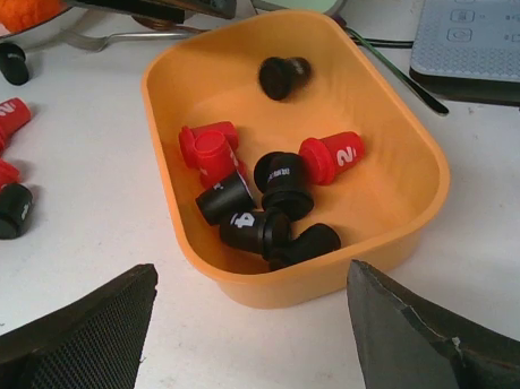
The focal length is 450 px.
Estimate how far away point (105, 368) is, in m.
0.10
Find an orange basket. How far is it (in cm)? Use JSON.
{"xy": [201, 83], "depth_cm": 39.6}
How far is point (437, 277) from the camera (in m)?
0.28
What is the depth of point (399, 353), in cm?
9.7
